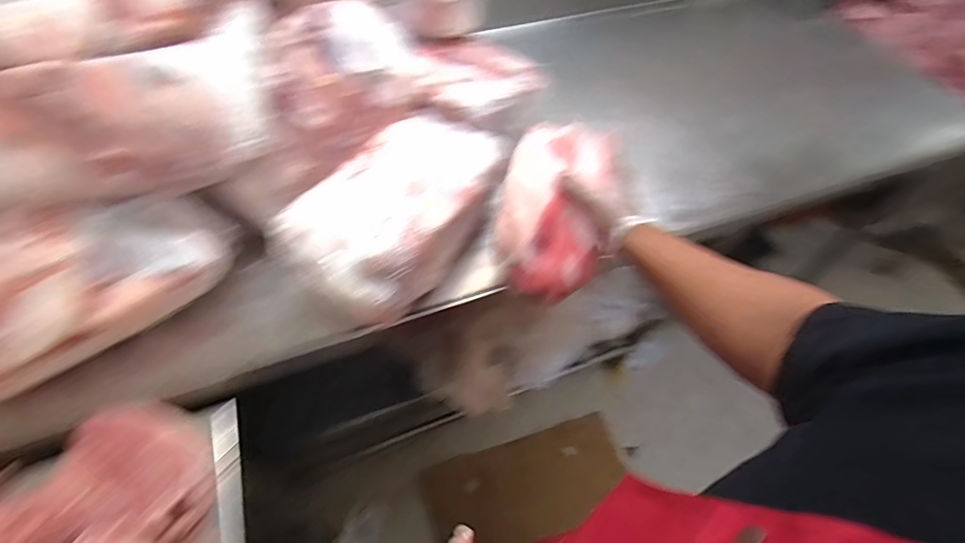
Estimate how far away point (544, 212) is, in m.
0.60
